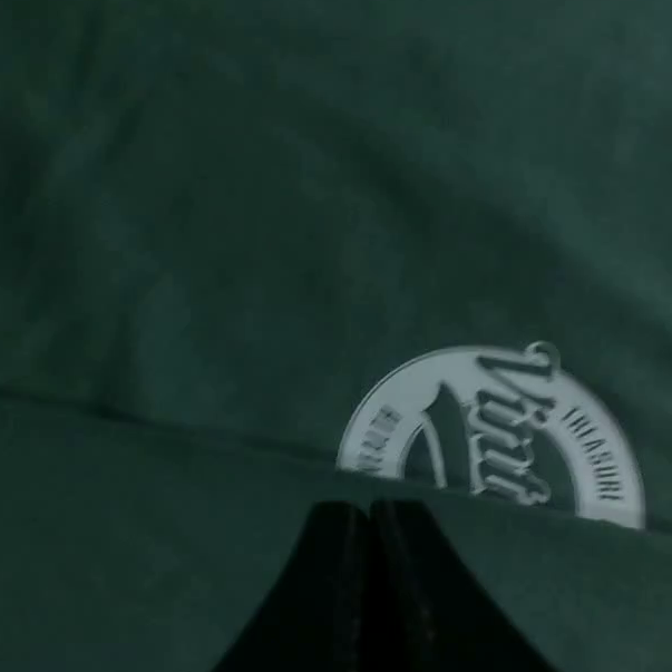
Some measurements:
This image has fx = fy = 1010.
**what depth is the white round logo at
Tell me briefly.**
It's roughly 277 mm from the lens.

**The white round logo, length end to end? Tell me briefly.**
It measures roughly 71 mm.

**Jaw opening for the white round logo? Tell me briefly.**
42 mm wide.

